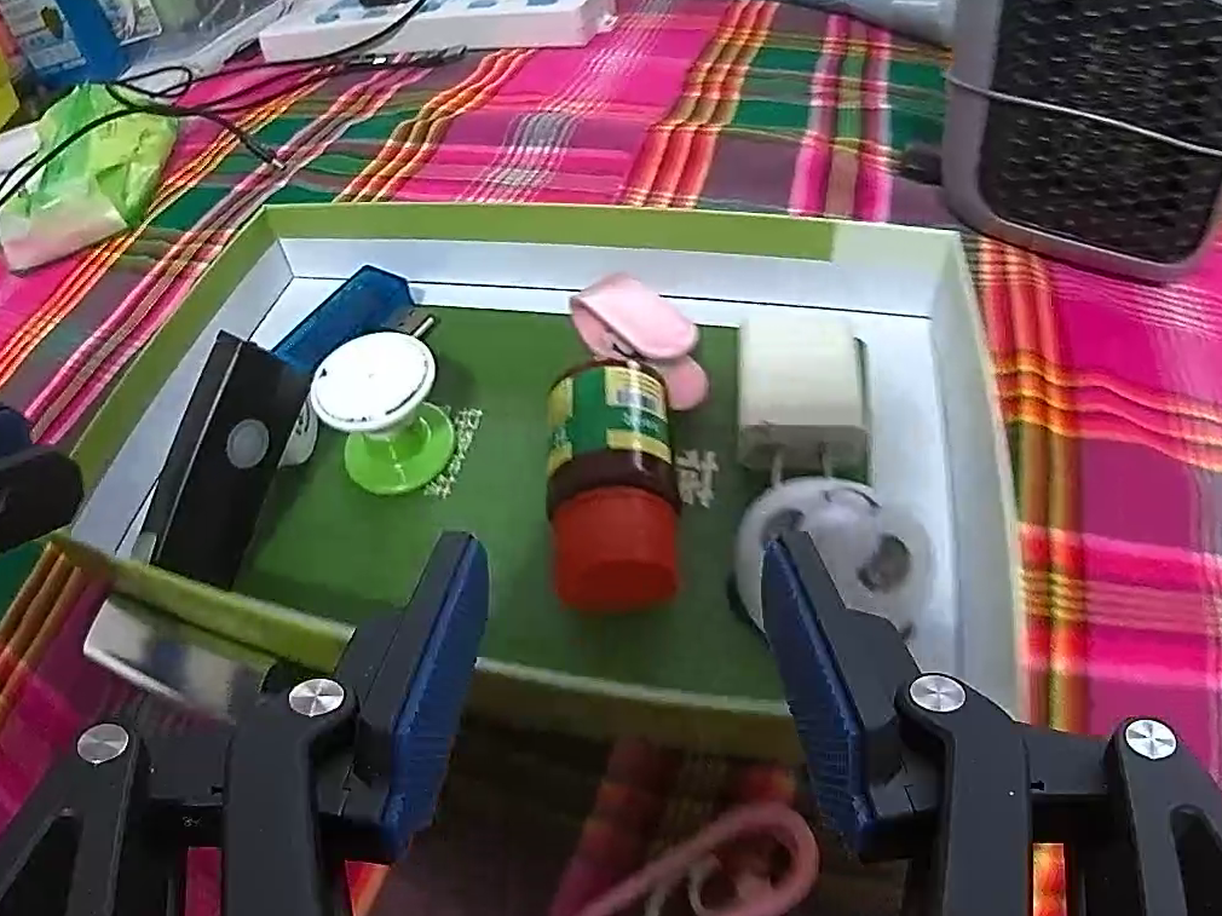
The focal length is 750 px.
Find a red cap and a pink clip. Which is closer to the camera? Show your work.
Red cap: pixel (612, 534), depth ≈ 15.1 cm
Pink clip: pixel (760, 899), depth ≈ 10.7 cm
Depths: 10.7 < 15.1
Answer: pink clip
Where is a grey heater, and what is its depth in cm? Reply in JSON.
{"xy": [1110, 53], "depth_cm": 18.2}
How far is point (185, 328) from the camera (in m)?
0.216
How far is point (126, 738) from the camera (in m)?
0.063
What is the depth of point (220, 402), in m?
0.161
